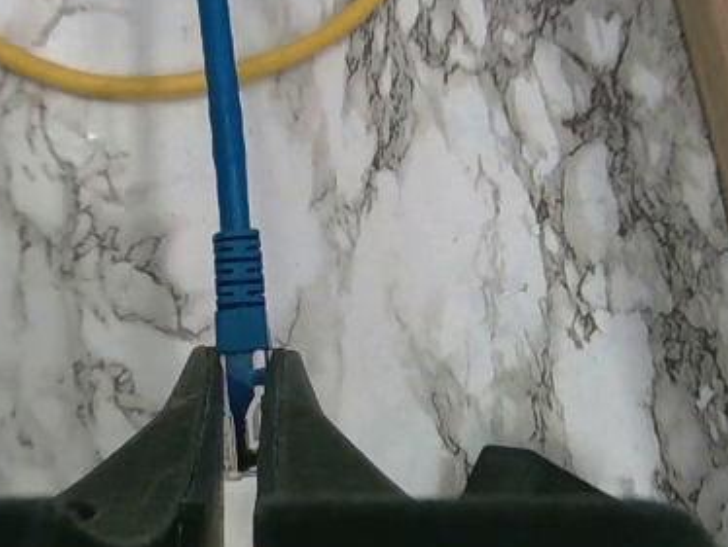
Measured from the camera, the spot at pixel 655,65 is 27.9 centimetres away.
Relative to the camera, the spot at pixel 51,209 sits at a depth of 19.6 centimetres.
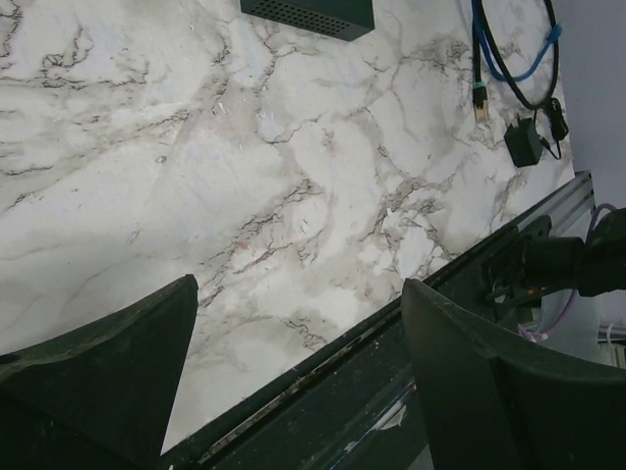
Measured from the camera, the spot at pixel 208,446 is 23.0 centimetres away.
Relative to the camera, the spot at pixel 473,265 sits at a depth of 42.8 centimetres.
